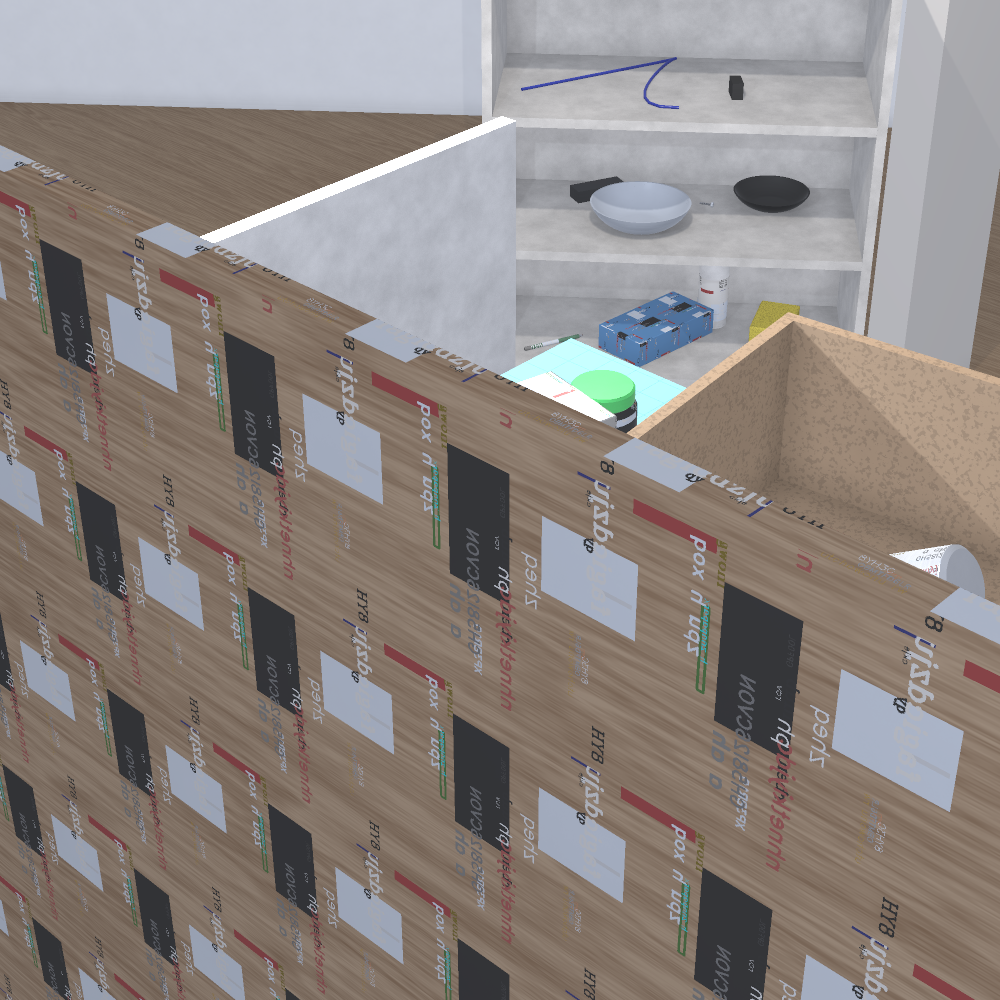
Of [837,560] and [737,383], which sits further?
[737,383]

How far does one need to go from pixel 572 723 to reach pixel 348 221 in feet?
3.49

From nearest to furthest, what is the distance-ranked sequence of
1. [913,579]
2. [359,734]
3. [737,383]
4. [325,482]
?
[913,579] → [325,482] → [359,734] → [737,383]

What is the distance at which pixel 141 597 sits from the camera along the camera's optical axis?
1.09m

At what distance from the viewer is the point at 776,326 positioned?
1.67 meters

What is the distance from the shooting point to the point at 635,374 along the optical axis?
1.94 metres

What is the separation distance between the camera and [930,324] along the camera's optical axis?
3599mm

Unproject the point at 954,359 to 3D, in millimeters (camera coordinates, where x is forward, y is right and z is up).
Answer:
(3736, 907, 280)

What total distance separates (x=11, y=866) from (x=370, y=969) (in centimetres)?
44.8

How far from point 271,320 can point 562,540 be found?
0.620ft

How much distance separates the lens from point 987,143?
3.49 meters

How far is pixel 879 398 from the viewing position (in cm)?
165.8

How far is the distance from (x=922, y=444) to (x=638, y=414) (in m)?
0.33

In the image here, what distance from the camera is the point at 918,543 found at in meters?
1.68

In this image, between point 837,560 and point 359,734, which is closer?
point 837,560

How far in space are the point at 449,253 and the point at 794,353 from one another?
1.412 ft

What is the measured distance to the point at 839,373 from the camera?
5.487ft

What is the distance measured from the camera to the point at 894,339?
356.3 cm

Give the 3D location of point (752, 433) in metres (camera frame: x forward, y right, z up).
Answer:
(1.686, 0.227, 0.060)

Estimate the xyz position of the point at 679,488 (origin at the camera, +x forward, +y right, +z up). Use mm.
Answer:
(737, 71, 5)

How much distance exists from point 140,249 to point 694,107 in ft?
7.39

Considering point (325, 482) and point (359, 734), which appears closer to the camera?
point (325, 482)

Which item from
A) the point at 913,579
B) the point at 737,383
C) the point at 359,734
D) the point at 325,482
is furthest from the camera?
the point at 737,383
